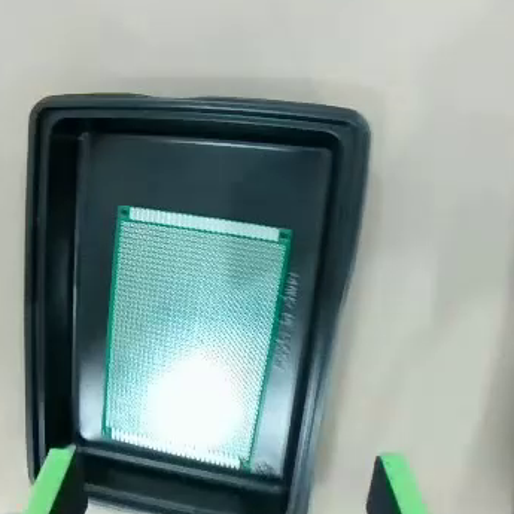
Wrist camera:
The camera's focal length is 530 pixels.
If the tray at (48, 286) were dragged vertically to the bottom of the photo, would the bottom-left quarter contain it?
yes
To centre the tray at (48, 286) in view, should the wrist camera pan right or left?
left
